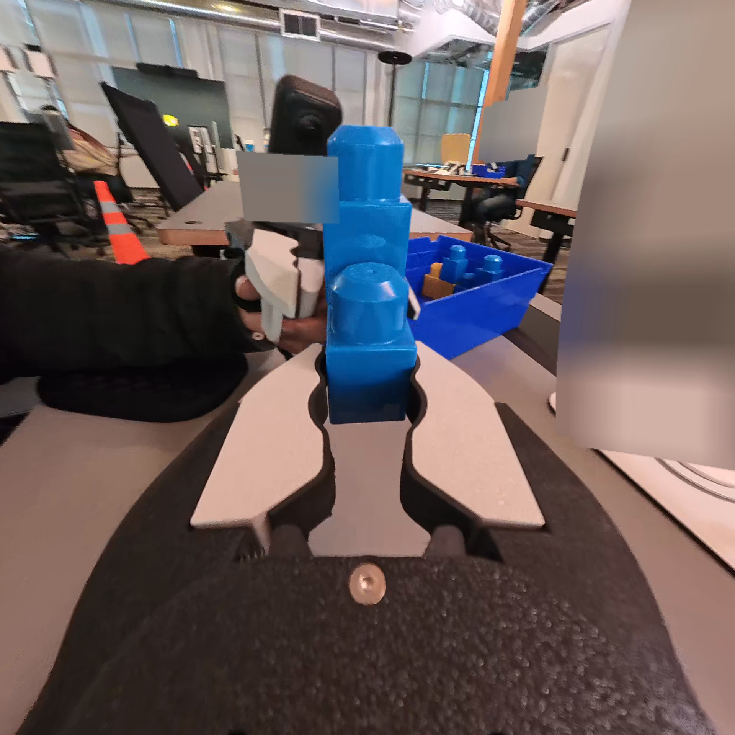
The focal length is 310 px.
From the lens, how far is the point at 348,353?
0.105 metres

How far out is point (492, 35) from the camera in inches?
170.05

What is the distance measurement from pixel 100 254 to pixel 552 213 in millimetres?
3822

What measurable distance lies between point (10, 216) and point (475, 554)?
3.758 meters

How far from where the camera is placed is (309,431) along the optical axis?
0.083 meters

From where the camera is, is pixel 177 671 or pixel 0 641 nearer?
pixel 177 671

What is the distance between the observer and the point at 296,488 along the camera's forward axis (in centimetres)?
6.8

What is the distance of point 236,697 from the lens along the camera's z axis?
3.9 centimetres

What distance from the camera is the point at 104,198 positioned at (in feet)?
5.891

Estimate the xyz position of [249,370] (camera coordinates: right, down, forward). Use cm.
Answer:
(-13.7, 0.3, 35.9)

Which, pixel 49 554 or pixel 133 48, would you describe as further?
pixel 133 48

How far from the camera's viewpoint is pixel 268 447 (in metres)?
0.079

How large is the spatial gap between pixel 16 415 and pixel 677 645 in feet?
1.814

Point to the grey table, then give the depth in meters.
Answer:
(79, 457), 0.247 meters

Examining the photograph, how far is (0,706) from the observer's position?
0.138 meters

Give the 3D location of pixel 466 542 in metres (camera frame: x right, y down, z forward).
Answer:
(0.021, 0.037, 0.065)

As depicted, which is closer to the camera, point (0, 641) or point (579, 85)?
point (0, 641)

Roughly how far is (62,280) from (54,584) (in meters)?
0.247
